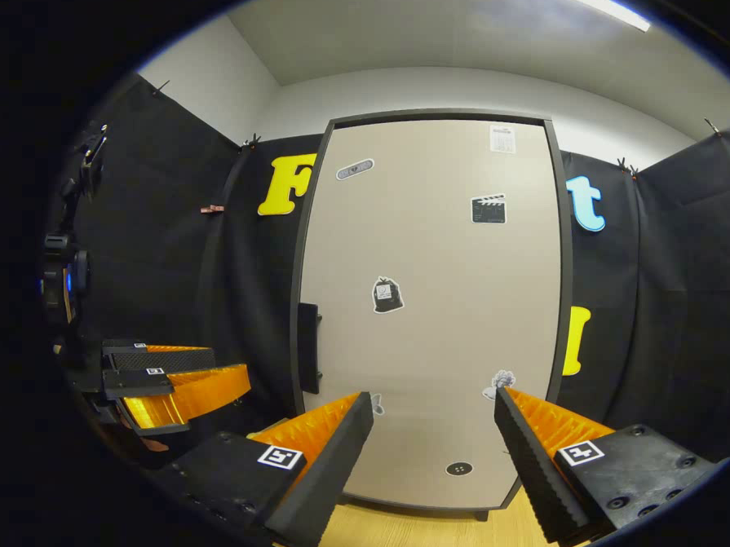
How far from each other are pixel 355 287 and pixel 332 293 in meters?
0.034

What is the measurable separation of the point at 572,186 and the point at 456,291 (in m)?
0.696

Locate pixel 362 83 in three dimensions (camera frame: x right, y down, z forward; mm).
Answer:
(-93, -1068, 975)

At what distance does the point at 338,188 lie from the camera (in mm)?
347

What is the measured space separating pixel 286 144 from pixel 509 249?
969 millimetres

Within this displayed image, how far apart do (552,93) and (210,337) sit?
1.805 metres

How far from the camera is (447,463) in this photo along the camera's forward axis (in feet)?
0.809

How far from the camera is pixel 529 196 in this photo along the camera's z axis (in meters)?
0.242

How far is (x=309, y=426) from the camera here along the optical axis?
102 mm

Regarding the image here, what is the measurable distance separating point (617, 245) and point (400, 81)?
1219 millimetres

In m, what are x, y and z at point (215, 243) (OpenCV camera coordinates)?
(-0.554, -0.120, 0.831)

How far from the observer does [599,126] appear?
1.878 ft

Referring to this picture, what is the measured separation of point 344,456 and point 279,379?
0.801 meters

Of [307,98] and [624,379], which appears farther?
[307,98]

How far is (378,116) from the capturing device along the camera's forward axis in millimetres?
338

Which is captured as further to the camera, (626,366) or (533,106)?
(533,106)

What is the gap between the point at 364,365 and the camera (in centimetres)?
30.4

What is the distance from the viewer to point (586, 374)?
1.718 feet

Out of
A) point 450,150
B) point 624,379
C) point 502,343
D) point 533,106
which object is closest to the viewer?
point 502,343

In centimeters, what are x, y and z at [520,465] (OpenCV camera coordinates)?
(5.7, 9.3, 6.5)

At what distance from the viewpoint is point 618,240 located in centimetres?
51.1

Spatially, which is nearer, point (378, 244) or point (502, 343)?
point (502, 343)

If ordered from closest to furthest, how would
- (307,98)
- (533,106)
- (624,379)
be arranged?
(624,379)
(533,106)
(307,98)
